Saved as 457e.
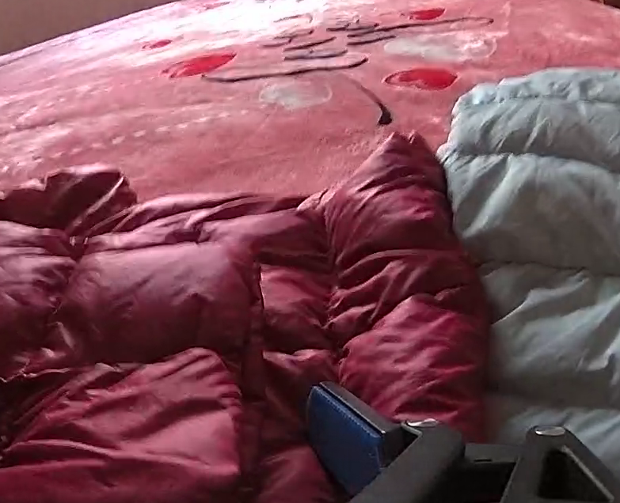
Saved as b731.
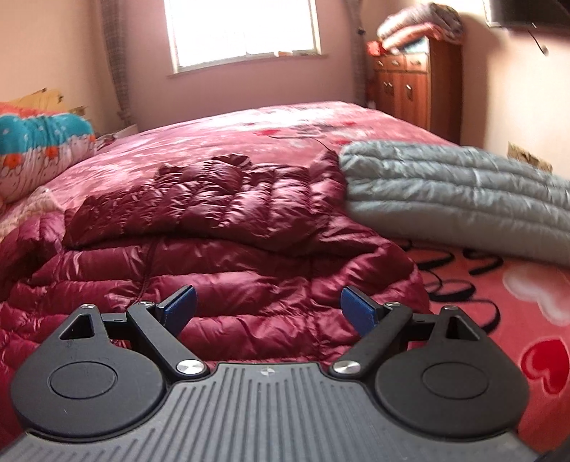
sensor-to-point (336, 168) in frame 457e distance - 0.31 m
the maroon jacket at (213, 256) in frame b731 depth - 0.28 m
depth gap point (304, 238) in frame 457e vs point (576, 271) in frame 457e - 0.05 m
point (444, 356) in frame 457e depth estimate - 0.17 m
